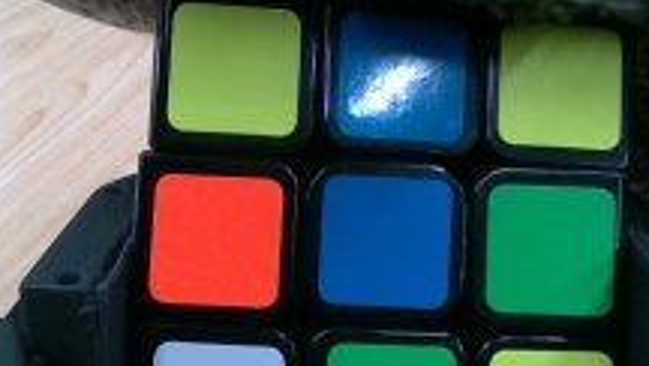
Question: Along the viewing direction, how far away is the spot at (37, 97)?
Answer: about 33.8 cm

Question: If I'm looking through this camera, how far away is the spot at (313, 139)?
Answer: about 8.4 cm

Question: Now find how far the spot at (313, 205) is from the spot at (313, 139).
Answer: about 0.9 cm

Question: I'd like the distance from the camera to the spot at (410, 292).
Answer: about 8.4 cm

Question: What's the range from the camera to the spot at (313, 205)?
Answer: about 8.3 cm

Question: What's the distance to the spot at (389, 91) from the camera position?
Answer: about 8.4 cm

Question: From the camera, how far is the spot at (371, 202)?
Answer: about 8.4 cm

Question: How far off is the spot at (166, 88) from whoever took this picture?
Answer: about 8.3 cm

